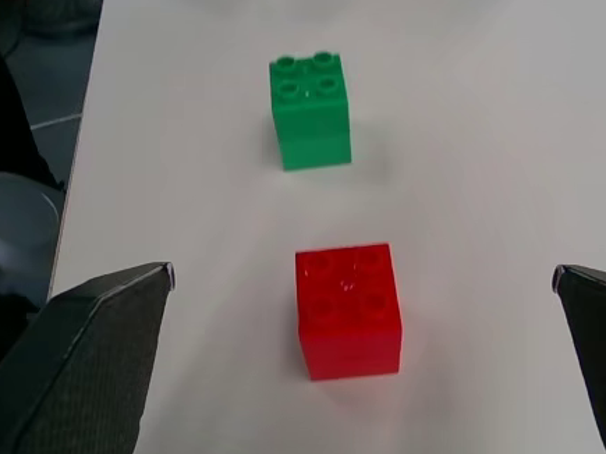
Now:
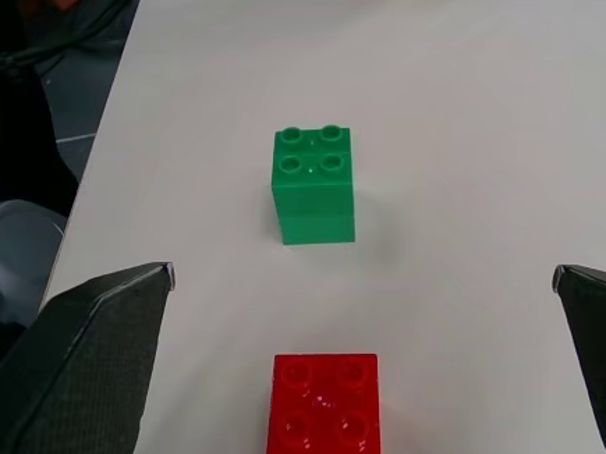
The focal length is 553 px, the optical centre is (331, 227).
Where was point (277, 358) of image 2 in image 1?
[298, 255]
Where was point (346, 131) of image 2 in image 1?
[336, 57]
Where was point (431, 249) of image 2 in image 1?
[423, 164]
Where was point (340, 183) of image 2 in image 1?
[337, 102]
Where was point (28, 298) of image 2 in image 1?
[25, 267]
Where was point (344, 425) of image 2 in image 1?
[367, 301]
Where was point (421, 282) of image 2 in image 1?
[418, 192]
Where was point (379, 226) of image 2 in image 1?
[373, 147]
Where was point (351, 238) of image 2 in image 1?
[349, 160]
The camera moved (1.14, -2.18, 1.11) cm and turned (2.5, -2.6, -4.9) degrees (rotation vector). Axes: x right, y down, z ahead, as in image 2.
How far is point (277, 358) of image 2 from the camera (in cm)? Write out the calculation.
Match in image 1: (298, 255)
Lens distortion: small
Without the rotation = (298, 255) rotated by (-2.5, 2.6, 4.9) degrees = (320, 277)
Parallax in y = 277 - 358 = -81 px
Pixels from centre = 277 - 227 = 50 px
Depth = (focal length × move down - pixels from centre × move ahead) / parallax = (553 × (-2.18) - 50 × 1.11) / (-81) = (-1205.54 - 55.5) / (-81) = -1261.04 / (-81) = 15.6 cm
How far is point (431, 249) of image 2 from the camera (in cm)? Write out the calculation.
Match in image 1: (423, 164)
Lens distortion: small
Without the rotation = (423, 164) rotated by (-2.5, 2.6, 4.9) degrees = (453, 197)
Parallax in y = 197 - 249 = -52 px
Pixels from centre = 197 - 227 = -30 px
Depth = (focal length × move down - pixels from centre × move ahead) / parallax = (553 × (-2.18) - (-30) × 1.11) / (-52) = (-1205.54 - (-33.3)) / (-52) = -1172.24 / (-52) = 22.5 cm
